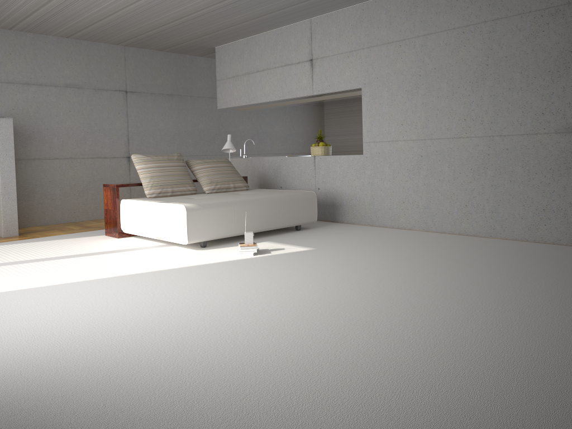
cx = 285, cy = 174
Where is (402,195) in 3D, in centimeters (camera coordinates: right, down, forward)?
(156, 28, 661)

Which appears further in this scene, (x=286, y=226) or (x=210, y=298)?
(x=286, y=226)

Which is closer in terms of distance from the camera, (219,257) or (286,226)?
(219,257)

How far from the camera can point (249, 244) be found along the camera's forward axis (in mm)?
5231

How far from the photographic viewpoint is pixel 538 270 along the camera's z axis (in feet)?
13.7

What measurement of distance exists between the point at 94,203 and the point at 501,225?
664 centimetres

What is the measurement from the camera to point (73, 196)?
850cm

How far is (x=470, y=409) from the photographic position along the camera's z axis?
1.96m

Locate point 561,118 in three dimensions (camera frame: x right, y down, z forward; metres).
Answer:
(2.88, -0.60, 5.17)

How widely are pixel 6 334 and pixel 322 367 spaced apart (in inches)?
77.1

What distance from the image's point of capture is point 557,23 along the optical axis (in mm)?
5155

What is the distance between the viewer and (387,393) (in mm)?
2110

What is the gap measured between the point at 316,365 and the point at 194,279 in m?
2.03

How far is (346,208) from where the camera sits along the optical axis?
7312mm

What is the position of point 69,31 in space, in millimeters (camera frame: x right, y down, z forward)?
(-3501, -2320, 7986)

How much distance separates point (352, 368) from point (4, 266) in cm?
411

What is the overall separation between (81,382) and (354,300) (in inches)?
73.0

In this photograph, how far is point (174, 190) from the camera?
22.1 feet

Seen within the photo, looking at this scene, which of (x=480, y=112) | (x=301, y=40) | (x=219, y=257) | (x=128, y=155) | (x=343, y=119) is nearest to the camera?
(x=219, y=257)

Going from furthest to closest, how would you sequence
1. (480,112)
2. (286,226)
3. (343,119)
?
1. (343,119)
2. (286,226)
3. (480,112)

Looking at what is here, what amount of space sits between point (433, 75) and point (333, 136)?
21.7 ft

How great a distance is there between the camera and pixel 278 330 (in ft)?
9.53

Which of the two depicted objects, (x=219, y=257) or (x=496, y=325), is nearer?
(x=496, y=325)
